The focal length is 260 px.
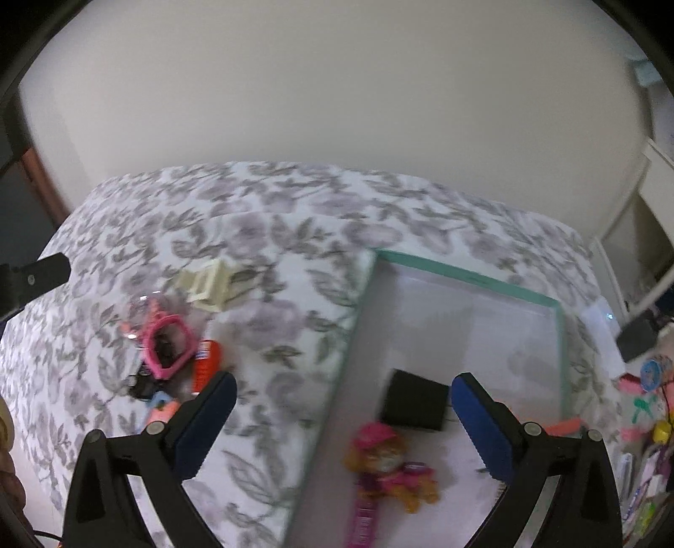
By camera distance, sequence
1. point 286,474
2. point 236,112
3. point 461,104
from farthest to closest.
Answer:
point 236,112 → point 461,104 → point 286,474

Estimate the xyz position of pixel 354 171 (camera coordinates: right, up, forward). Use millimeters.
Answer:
(20, 203, 386)

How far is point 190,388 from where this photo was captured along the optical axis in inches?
8.10

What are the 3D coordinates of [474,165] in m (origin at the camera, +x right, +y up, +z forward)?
(0.218, 0.216, 0.348)

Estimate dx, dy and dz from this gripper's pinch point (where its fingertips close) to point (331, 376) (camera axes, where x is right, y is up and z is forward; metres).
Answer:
(-0.010, -0.032, 0.089)

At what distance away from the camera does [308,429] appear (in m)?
0.193

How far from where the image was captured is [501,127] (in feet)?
0.917

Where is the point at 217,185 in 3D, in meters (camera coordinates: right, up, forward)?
(-0.213, 0.191, 0.380)

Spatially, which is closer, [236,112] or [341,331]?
[341,331]

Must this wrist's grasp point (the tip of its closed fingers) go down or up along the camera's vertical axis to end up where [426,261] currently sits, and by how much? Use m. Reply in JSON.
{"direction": "up", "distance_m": 0.073}

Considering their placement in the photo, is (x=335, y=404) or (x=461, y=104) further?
(x=461, y=104)

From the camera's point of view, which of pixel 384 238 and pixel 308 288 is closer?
pixel 308 288

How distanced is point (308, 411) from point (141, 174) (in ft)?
2.215

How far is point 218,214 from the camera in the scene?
1.108 ft

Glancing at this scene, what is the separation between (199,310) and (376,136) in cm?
35.9

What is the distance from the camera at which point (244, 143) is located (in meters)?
0.405

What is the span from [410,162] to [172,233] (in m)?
0.392

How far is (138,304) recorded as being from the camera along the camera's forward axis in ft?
0.738

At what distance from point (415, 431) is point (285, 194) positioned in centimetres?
34.1

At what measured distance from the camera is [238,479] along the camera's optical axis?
0.165 metres

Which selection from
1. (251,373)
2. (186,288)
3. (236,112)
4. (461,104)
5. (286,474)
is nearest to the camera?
(286,474)

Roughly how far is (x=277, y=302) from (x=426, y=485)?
0.215 metres

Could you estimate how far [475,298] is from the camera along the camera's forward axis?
0.255 m

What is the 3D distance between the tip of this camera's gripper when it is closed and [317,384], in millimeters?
96

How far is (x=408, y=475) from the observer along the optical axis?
5.83 inches

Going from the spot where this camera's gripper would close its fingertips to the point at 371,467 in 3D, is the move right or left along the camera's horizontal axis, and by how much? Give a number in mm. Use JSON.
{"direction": "right", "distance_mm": 19}

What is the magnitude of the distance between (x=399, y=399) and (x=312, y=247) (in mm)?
194
